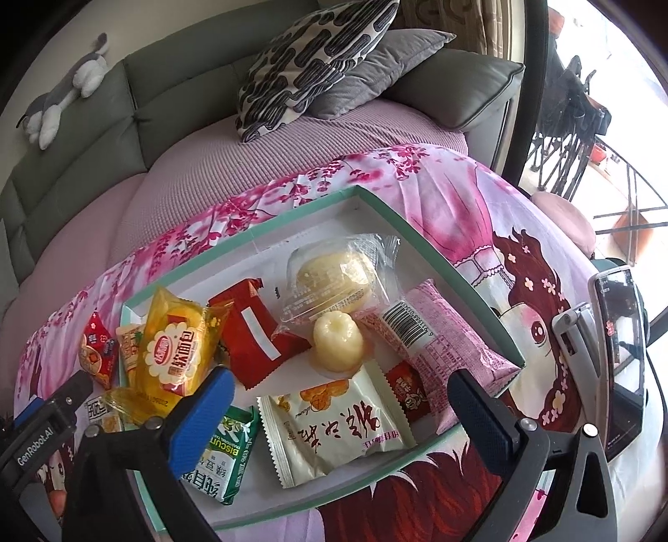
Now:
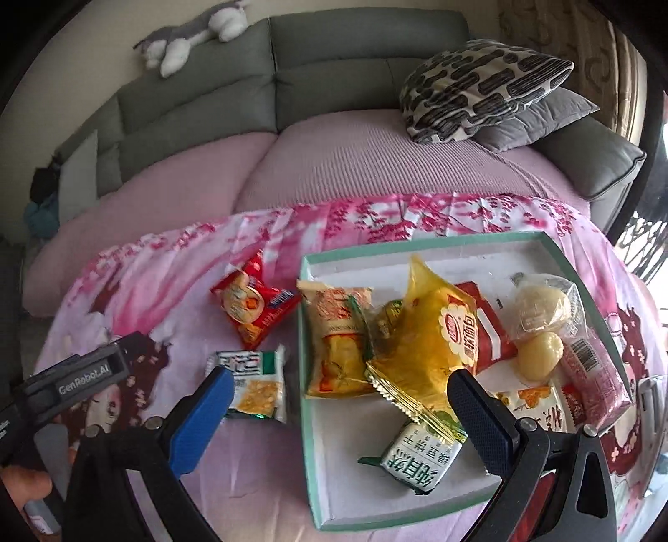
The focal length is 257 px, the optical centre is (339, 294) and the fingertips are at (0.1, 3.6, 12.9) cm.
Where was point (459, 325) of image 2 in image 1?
[173, 344]
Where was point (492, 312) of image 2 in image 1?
[262, 306]
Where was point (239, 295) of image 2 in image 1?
[84, 354]
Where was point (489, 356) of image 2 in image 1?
[265, 357]
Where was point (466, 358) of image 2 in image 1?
[169, 377]
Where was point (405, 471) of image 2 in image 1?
[195, 482]
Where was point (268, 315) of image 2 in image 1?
[108, 363]
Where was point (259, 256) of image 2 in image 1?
[94, 316]
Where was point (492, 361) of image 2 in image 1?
[273, 361]
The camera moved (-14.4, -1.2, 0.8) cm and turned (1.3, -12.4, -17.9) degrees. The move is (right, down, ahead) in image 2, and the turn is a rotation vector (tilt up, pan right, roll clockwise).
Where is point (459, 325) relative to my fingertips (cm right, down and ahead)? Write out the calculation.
Match in image 1: (173, 344)
Lens distortion: too large to triangulate
Depth by eye ≈ 13.7 cm
Right of the camera ≈ 7.0 cm
Down from the camera ≈ 1.8 cm
From the fingertips = (right, down, depth) - fingertips = (7.0, 1.8, 13.7) - (0.1, 3.6, 12.9) = (6.9, -1.8, 0.8) cm
If I closed now, would that point be between the fingertips? no
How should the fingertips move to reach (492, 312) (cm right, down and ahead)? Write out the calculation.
Match in image 1: (262, 306)
Lens distortion: too large to triangulate
Depth by eye ≈ 18.5 cm
Right of the camera ≈ 12.7 cm
Down from the camera ≈ 1.5 cm
From the fingertips = (right, down, depth) - fingertips = (12.7, 1.5, 18.5) - (0.1, 3.6, 12.9) = (12.6, -2.1, 5.6) cm
If I closed now, would that point be between the fingertips? no
